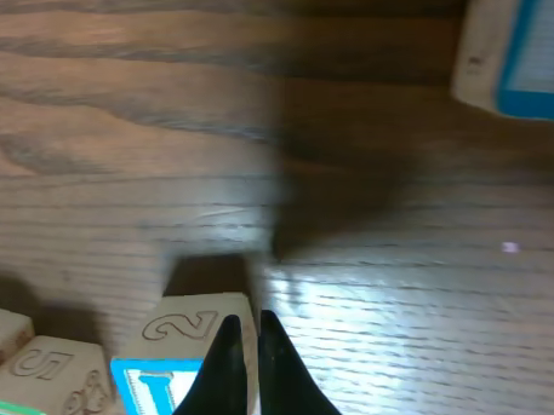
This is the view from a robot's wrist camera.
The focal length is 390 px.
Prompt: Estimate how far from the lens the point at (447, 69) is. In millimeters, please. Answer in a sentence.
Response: The depth is 89 millimeters.

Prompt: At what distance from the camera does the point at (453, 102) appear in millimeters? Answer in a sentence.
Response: It's about 91 millimeters away.

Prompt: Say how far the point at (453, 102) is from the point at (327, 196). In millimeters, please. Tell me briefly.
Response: Estimated: 36 millimeters.

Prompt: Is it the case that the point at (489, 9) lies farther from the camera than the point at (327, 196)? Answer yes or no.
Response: No.

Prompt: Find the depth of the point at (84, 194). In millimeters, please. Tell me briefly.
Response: Approximately 117 millimeters.

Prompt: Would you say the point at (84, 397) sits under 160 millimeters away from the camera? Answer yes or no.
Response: Yes.

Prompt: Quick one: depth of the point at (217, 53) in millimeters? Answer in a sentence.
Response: That's 96 millimeters.

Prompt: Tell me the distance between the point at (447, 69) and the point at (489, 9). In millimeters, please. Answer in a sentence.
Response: It comes to 18 millimeters.

